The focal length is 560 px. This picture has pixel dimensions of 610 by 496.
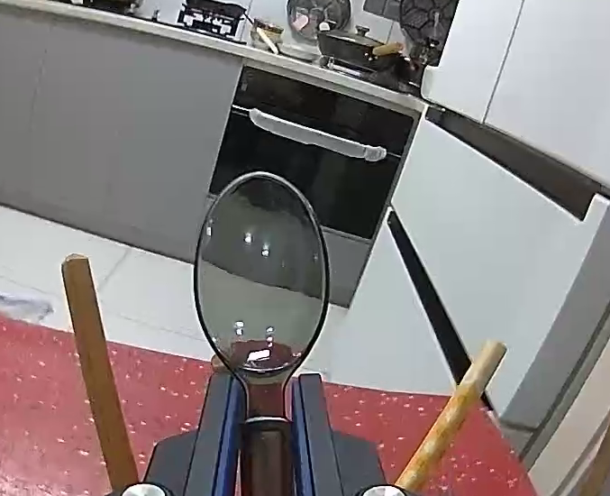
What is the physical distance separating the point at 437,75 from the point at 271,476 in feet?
4.326

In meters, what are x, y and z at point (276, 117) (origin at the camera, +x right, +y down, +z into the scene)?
(-0.092, -0.426, 1.789)

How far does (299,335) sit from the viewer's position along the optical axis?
0.128 metres

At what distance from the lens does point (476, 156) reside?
0.909 m

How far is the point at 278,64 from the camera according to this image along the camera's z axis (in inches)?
68.96

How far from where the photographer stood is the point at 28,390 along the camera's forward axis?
0.379 m

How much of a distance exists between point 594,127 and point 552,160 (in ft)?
0.294

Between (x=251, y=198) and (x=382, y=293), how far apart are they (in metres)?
1.146

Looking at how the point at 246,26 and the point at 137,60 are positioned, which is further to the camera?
the point at 246,26

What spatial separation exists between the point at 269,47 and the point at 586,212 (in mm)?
1530

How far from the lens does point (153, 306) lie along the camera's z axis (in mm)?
1655

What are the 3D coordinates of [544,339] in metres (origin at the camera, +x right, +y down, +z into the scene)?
(0.261, 0.098, 0.559)

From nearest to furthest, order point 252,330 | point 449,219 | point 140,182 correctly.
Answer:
point 252,330 < point 449,219 < point 140,182

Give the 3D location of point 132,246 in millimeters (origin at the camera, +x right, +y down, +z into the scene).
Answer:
(-633, -5, 1972)

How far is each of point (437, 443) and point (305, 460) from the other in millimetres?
92

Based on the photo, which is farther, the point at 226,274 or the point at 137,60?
the point at 137,60

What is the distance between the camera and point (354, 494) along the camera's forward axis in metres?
0.085

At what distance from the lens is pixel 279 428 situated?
112 mm

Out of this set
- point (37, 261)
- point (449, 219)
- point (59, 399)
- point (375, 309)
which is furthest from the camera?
point (37, 261)

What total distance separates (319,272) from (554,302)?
0.506 meters

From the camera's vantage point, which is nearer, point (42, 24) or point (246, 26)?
point (42, 24)

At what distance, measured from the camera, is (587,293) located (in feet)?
1.751

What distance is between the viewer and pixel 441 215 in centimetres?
101.4
